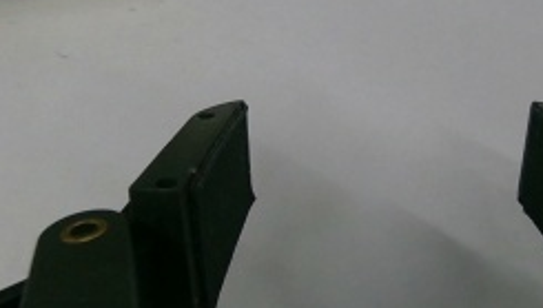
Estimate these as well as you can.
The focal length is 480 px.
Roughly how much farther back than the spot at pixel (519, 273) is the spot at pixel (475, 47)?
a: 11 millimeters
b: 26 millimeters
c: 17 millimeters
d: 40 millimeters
d
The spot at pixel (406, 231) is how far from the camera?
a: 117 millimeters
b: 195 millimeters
a
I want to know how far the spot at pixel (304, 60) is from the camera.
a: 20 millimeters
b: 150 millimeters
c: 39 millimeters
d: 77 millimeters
b
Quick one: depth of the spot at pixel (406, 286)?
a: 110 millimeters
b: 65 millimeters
a
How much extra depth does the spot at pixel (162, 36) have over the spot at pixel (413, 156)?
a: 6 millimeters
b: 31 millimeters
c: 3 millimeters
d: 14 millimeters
b
